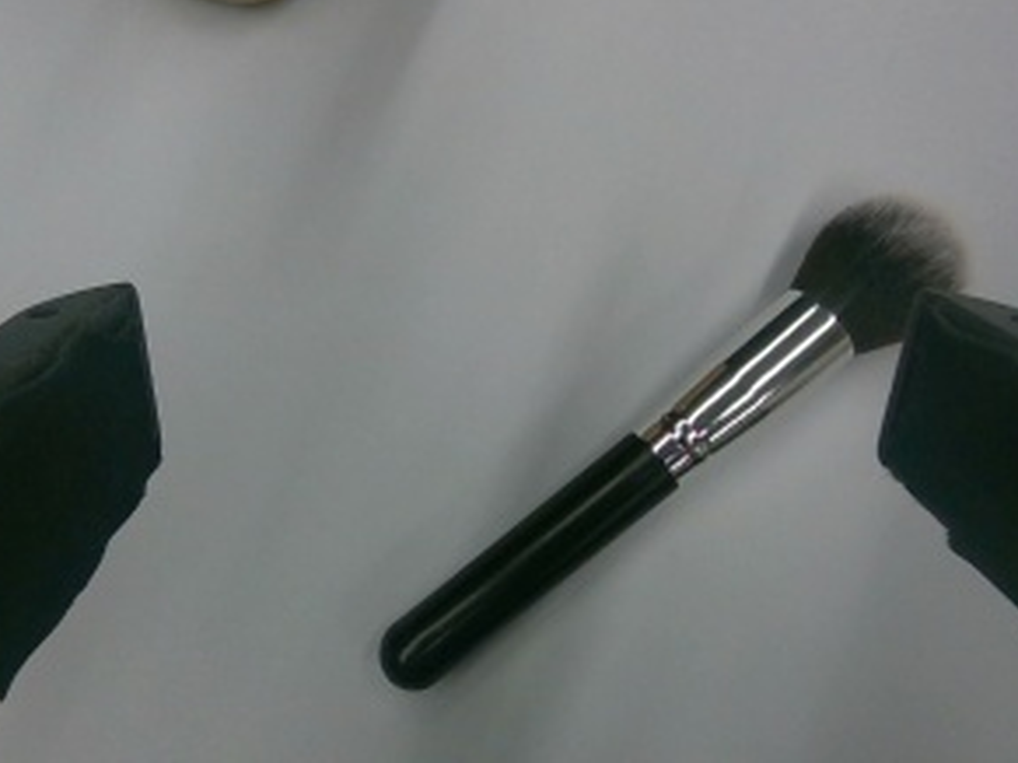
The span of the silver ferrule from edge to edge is 1.6 cm.
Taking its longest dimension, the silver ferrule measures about 5.0 cm.
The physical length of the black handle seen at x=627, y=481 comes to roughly 8.0 cm.
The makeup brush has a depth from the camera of 16.9 cm.
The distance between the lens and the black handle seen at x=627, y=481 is 17.5 cm.
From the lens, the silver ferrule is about 17.2 cm away.
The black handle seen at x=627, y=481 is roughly 1.5 cm across.
